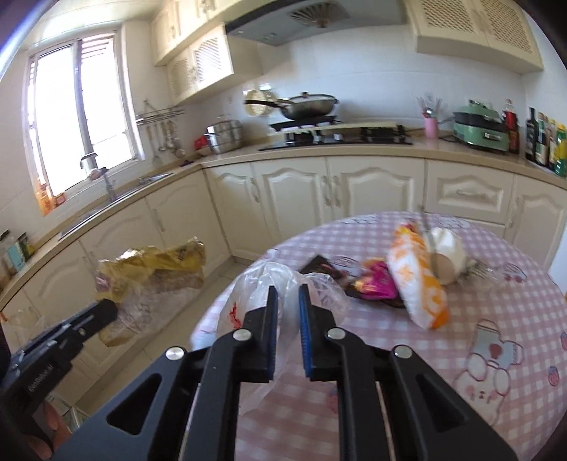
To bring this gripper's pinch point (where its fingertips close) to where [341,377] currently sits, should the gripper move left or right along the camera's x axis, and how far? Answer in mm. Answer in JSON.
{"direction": "right", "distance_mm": 17}

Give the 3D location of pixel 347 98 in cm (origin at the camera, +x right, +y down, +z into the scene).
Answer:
(38.4, -87.7, 113.7)

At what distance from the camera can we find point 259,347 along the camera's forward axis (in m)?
0.074

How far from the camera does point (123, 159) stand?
1.379 metres

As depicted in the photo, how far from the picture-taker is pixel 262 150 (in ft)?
3.550

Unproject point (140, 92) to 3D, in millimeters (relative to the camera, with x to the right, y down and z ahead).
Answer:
(-1183, -1176, 1184)

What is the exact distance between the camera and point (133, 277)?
5.55 inches

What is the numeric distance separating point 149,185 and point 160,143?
0.771 m

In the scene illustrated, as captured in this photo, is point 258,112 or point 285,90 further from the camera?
point 258,112

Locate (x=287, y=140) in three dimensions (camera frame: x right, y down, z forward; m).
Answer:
(0.009, -0.576, 1.214)

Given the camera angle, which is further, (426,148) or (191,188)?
(191,188)

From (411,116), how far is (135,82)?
80.24 inches

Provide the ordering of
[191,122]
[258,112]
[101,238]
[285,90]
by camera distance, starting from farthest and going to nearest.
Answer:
1. [191,122]
2. [258,112]
3. [285,90]
4. [101,238]

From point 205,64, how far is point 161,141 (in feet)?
2.391

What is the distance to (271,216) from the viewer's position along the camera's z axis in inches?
47.46

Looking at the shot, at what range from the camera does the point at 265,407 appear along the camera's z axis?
0.158m

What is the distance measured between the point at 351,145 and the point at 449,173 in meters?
0.417

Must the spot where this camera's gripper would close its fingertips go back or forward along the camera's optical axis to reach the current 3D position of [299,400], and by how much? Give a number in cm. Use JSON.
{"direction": "forward", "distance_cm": 3.2}

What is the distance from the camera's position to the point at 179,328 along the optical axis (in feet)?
3.718

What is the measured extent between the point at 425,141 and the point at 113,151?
213.5 cm

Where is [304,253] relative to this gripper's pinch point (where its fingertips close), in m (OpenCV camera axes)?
(0.030, -0.009, 0.238)

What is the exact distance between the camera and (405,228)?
309mm

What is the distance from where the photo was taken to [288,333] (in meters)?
0.116

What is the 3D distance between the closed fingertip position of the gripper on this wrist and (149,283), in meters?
0.111

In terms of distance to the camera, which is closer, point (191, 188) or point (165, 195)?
point (165, 195)

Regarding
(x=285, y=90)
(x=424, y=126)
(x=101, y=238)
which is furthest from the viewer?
(x=285, y=90)

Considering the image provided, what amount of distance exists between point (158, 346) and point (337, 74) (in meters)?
1.996
